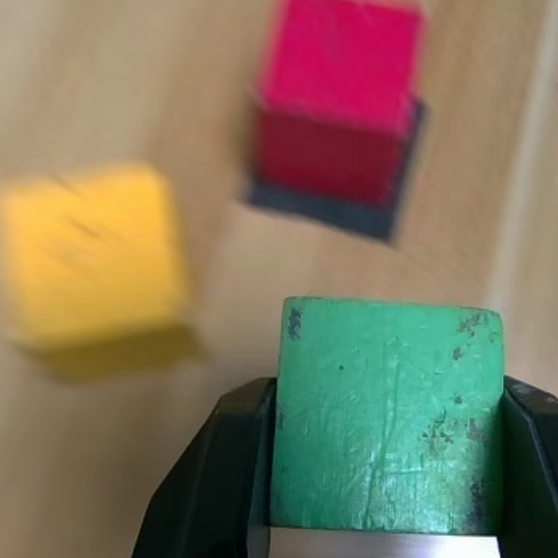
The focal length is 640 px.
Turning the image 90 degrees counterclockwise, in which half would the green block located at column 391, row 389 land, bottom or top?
Top
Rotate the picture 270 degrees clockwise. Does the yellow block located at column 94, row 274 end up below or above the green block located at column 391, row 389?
Below
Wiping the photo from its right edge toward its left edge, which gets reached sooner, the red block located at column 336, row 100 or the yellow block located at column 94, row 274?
The red block
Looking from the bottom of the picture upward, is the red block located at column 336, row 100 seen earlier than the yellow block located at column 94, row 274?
No
